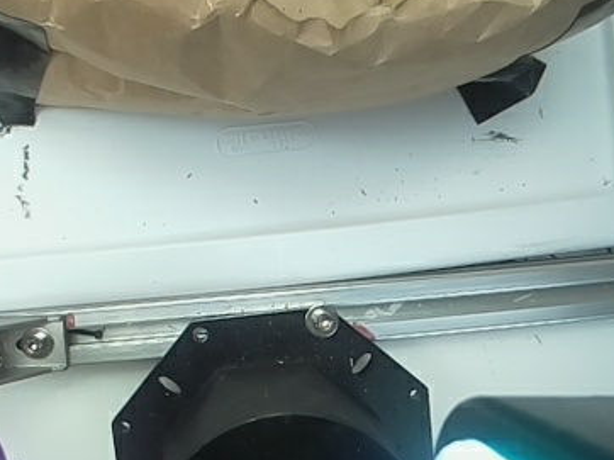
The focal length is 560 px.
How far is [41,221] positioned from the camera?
25.1 cm

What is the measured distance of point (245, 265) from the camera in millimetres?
263

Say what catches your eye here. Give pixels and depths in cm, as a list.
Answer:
- white tray [248, 206]: 26.6 cm

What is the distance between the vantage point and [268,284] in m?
0.265

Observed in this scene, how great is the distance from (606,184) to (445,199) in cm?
8.0

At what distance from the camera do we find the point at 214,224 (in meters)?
0.263

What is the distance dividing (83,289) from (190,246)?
5.5 cm

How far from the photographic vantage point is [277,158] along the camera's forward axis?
269 mm

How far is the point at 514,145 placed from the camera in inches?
11.31

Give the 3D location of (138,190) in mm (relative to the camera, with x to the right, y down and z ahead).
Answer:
(-79, -19, 259)

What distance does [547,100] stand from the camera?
29.2 centimetres

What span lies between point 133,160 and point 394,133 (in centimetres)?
12.5

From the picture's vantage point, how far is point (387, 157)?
27.7 centimetres

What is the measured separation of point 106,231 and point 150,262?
2.6cm

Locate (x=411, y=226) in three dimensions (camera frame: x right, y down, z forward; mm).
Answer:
(49, -2, 275)
